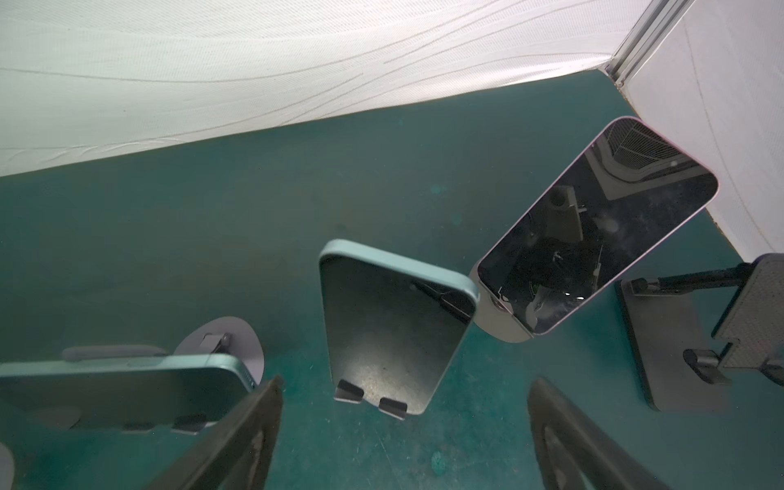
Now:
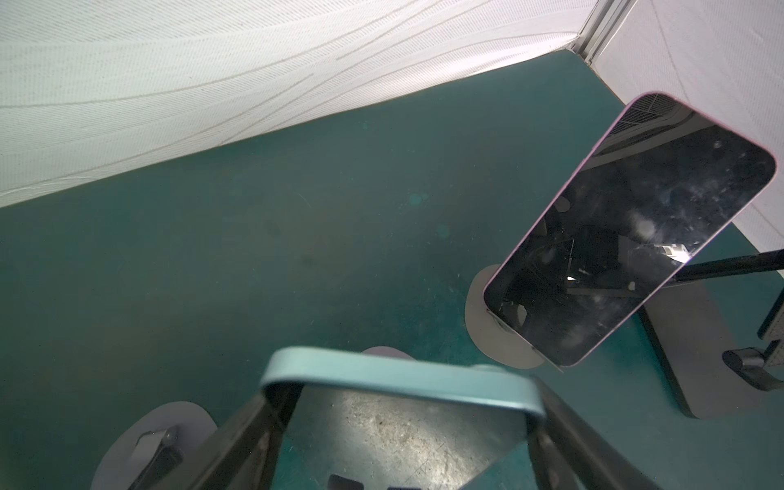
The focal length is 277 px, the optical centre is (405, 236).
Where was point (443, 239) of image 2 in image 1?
[455, 225]
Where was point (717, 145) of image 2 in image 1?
[673, 164]
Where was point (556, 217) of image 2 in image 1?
[542, 209]
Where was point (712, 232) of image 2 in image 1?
[663, 234]
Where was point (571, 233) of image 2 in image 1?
[551, 224]
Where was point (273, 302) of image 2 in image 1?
[309, 255]
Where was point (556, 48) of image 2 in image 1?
[589, 68]
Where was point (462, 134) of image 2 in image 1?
[486, 137]
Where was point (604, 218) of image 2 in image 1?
[579, 214]
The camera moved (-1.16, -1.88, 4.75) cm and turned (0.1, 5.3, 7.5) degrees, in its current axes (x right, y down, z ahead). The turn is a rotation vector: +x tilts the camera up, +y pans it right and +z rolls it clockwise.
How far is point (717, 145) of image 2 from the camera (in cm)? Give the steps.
Match in image 1: (673, 164)
Lens distortion: small
Corrected for the turn = (673, 164) rotated by (-0.1, -5.3, -7.5) degrees = (617, 140)
Disparity in x = 617 - 717 = -100 px
Pixels from centre = 617 - 405 = 212 px
Depth = (focal length × move right - pixels from centre × move ahead) / disparity = (277 × (-1.16) - 212 × 4.75) / (-100) = (-321.32 - 1007) / (-100) = -1328.32 / (-100) = 13.3 cm
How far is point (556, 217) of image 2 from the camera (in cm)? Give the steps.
Match in image 1: (542, 209)
Lens distortion: small
Corrected for the turn = (542, 209) rotated by (-0.1, -5.3, -7.5) degrees = (507, 195)
Disparity in x = 507 - 556 = -49 px
Pixels from centre = 507 - 405 = 102 px
Depth = (focal length × move right - pixels from centre × move ahead) / disparity = (277 × (-1.16) - 102 × 4.75) / (-49) = (-321.32 - 484.5) / (-49) = -805.82 / (-49) = 16.4 cm
